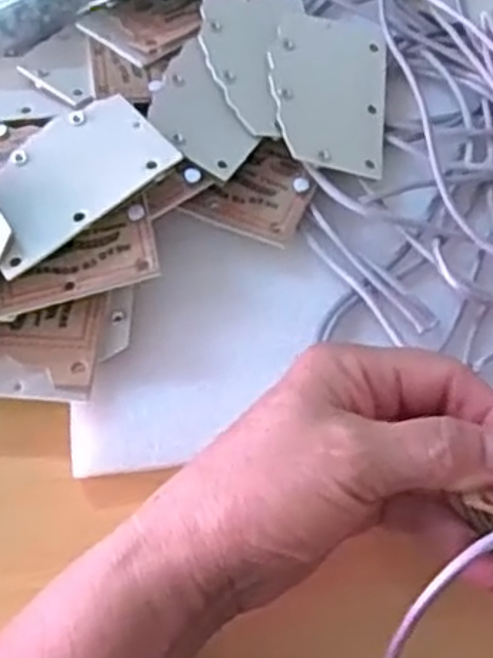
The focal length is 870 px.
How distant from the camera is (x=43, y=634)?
267mm

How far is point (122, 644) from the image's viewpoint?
0.266 m

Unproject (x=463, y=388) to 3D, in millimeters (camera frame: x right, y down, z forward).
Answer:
(73, 20, 294)

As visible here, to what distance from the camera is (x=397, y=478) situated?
0.268 m

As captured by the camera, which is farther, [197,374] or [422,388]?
[197,374]

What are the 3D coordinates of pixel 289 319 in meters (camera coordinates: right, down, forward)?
(0.018, -0.004, 0.363)

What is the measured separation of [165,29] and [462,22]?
14.5 cm

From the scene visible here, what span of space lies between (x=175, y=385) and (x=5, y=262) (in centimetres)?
8.3

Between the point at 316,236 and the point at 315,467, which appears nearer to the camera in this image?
the point at 315,467

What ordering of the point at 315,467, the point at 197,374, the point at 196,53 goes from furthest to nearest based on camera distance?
the point at 196,53 > the point at 197,374 > the point at 315,467

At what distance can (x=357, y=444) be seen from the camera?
10.59 inches

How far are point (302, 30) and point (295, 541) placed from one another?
0.247 meters

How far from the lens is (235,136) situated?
0.374 meters

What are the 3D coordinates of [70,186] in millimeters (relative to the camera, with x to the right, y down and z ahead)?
(-72, -58, 352)

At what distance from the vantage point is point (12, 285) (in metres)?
0.347

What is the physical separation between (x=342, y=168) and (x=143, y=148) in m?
0.088

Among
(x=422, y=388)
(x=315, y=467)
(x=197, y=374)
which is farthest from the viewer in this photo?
(x=197, y=374)

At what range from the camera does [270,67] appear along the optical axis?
0.388 m

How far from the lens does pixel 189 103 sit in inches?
14.83

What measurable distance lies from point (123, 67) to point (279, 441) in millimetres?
208

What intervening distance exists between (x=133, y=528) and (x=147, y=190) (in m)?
0.146

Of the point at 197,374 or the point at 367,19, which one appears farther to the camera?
the point at 367,19

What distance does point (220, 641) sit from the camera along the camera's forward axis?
1.048ft
